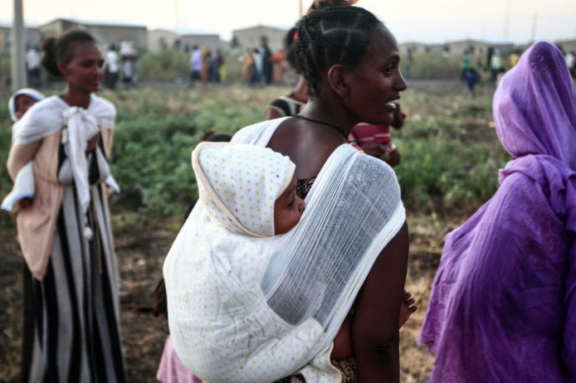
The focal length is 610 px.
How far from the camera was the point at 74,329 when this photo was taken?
11.6ft

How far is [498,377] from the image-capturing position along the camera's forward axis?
2.15 m

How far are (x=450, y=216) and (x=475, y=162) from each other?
2.18 meters

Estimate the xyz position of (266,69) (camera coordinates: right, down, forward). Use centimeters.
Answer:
(-82, -457, 2283)

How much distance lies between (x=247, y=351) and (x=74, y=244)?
236 centimetres

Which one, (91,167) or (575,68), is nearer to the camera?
(91,167)

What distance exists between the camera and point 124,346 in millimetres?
4154

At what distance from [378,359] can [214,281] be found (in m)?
0.47

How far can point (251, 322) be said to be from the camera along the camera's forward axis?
143 centimetres

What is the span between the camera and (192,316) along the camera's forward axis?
146 centimetres

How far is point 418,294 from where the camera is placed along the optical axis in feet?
14.6

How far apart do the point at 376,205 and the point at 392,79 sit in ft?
1.22

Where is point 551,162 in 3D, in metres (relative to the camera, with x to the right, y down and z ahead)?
(0.90, -0.10, 2.09)

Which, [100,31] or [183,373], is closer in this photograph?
[183,373]

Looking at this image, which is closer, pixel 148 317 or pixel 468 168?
pixel 148 317

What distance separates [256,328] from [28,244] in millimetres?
2486

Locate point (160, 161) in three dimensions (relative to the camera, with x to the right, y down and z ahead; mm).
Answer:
(-1825, -434, 8740)

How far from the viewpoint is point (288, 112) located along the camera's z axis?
328 cm

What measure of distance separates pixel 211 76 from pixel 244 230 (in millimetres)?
24362

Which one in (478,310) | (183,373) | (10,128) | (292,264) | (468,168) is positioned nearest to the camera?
(292,264)

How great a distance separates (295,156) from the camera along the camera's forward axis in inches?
64.2

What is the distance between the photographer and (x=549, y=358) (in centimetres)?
211

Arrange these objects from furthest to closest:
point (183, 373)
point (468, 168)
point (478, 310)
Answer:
point (468, 168)
point (183, 373)
point (478, 310)
